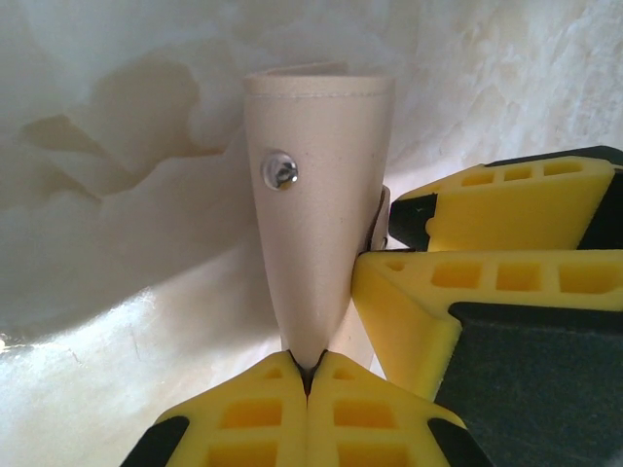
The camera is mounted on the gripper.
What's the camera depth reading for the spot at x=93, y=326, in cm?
approx. 10 cm
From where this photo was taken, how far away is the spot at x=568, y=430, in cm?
approx. 7 cm
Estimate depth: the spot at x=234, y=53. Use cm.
approx. 10 cm
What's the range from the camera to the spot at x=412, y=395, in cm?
approx. 7 cm
